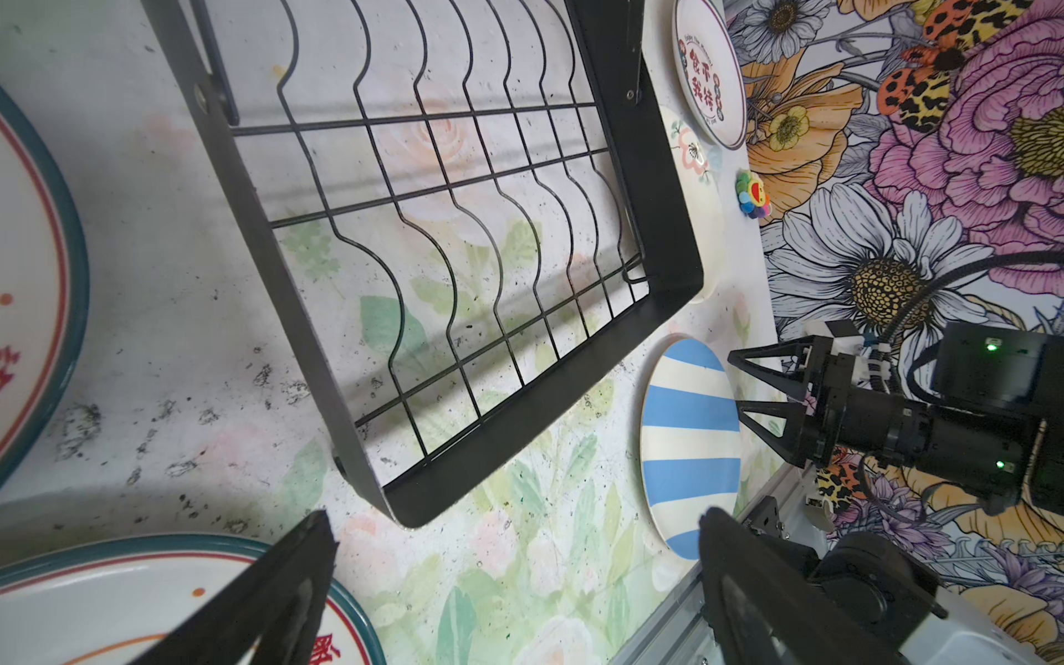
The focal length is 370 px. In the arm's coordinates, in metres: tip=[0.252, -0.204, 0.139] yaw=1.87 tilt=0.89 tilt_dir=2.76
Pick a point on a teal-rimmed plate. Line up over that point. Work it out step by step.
Teal-rimmed plate: pixel (90, 601)
Going straight down, the gripper lands at: (364, 464)
Offset right in the image ≈ -0.091 m
Offset up in the image ≈ -0.035 m
Image right, in the arm's axes = (cos(yaw), sin(yaw)) = (cos(1.87), sin(1.87)) = (-0.295, 0.956)
Image up, in the arm's axes = (-sin(yaw), cos(yaw)) = (-0.956, -0.295)
Move = offset right × image right + offset up × image up = -0.091 × (-0.295, 0.956) + (-0.035) × (-0.956, -0.295) = (0.060, -0.077) m
Target = tip + move = (0.252, -0.204) + (0.060, -0.077) = (0.312, -0.281) m
Distance to move = √(0.060² + (-0.077)²) = 0.098 m
Already lined up (within 0.02 m)? 0.098 ≥ 0.02, so no
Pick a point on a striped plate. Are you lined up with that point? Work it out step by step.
Striped plate: pixel (689, 435)
Going straight down, the gripper lands at: (364, 464)
Offset right in the image ≈ 0.331 m
Offset up in the image ≈ -0.010 m, after correcting for the viewing angle (in raw pixels, the point is above the landing spot)
Image right, in the arm's axes = (cos(yaw), sin(yaw)) = (cos(1.87), sin(1.87)) = (-0.295, 0.956)
Image up, in the arm's axes = (-sin(yaw), cos(yaw)) = (-0.956, -0.295)
Move = offset right × image right + offset up × image up = 0.331 × (-0.295, 0.956) + (-0.010) × (-0.956, -0.295) = (-0.088, 0.319) m
Target = tip + move = (0.252, -0.204) + (-0.088, 0.319) = (0.164, 0.115) m
Distance to move = √((-0.088)² + 0.319²) = 0.331 m
Lined up (within 0.02 m)? 0.331 ≥ 0.02, so no
